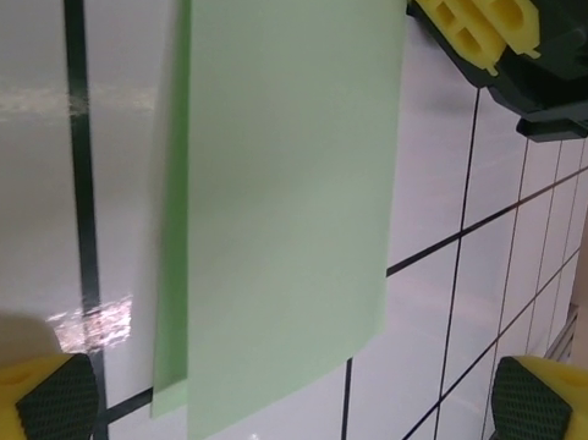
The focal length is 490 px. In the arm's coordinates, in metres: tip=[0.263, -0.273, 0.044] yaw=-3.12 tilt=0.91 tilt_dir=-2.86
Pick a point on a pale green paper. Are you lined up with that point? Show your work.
Pale green paper: at (296, 36)
Where the gripper would land if it went straight down: (176, 319)
Gap right in the picture: about 0.043 m
Gap up in the picture: about 0.067 m
Picture right, in the arm's axes = (cos(yaw), sin(yaw)) = (cos(-3.12), sin(-3.12)) = (-1.000, -0.022)
Picture up, in the arm's axes = (-sin(yaw), cos(yaw)) = (0.022, -1.000)
Move = gap right * picture right + gap up * picture up = 0.043 * (-1.000, -0.022) + 0.067 * (0.022, -1.000) = (-0.042, -0.068) m
Target = tip + move = (0.263, -0.273) + (-0.042, -0.068) = (0.221, -0.341) m
Length of the move = sqrt((-0.042)^2 + (-0.068)^2) = 0.080 m
Lined up (within 0.02 m)? 0.080 >= 0.02, so no
